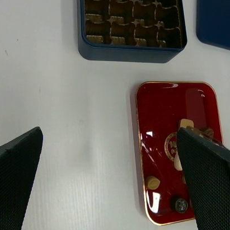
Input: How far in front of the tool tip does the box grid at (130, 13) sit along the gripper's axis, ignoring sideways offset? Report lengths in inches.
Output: around 11.4 inches
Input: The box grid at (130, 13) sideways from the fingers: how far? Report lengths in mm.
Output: 35 millimeters right
